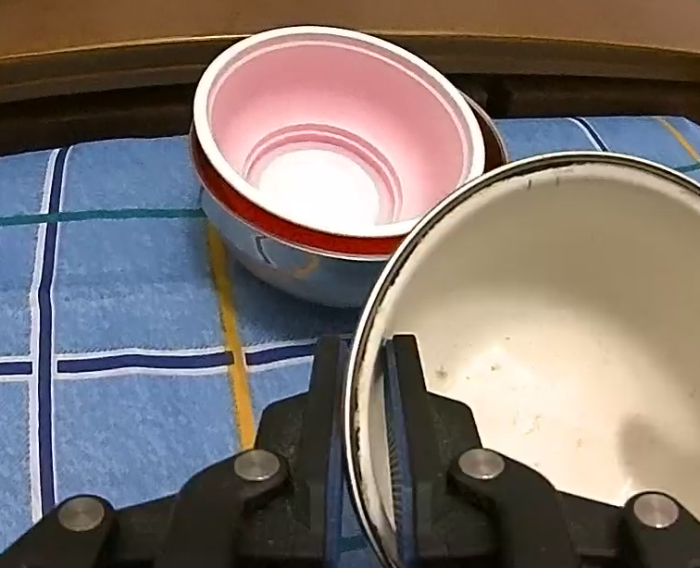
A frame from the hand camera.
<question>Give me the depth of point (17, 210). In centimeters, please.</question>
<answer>About 24.1 centimeters from the camera.</answer>
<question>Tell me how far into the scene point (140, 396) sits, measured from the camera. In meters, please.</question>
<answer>It's 0.203 meters away.</answer>
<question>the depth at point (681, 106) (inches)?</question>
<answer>That's 15.6 inches.</answer>
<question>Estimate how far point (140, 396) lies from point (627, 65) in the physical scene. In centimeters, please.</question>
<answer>I'd say 36.6 centimeters.</answer>
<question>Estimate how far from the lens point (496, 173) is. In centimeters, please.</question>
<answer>Maybe 11.1 centimeters.</answer>
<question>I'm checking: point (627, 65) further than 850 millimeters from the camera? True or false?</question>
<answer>False.</answer>
